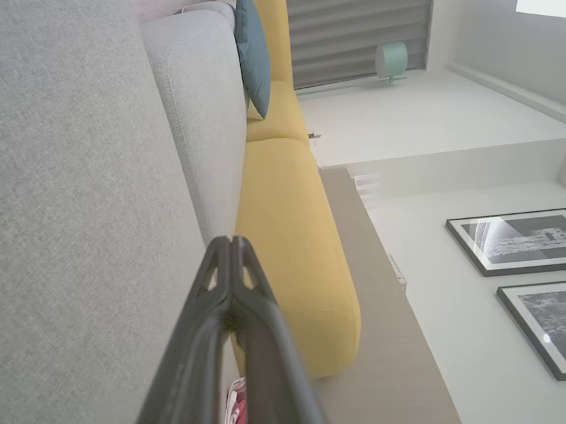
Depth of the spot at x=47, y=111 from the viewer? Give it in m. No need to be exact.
roughly 0.17 m
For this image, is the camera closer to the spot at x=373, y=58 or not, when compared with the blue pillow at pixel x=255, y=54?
no
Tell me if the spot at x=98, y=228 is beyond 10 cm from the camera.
yes
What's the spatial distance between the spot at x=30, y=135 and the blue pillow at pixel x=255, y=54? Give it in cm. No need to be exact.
roughly 164 cm
